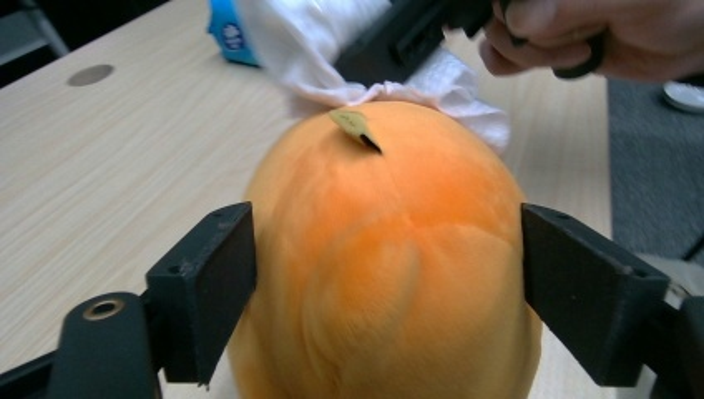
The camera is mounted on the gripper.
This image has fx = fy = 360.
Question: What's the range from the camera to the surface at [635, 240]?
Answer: It's roughly 89.2 centimeters from the lens.

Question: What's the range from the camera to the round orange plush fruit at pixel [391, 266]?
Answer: It's roughly 7.6 centimeters from the lens.

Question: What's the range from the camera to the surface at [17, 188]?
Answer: It's roughly 27.9 centimeters from the lens.

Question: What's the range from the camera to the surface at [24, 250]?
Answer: It's roughly 23.5 centimeters from the lens.

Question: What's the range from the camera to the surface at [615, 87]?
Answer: It's roughly 132.2 centimeters from the lens.

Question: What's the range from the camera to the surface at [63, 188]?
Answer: It's roughly 27.4 centimeters from the lens.

